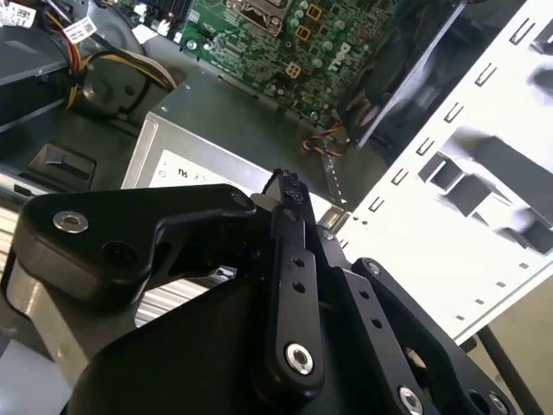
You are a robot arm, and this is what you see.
Is the point at 97,214 more remote from the camera than the point at 368,109? (yes/no)
no
So is the point at 212,208 further from the camera than 20 centimetres, would you say? (yes/no)
no
Is the point at 183,111 nearer to the point the photo was taken from than the point at 212,296? (yes/no)
no
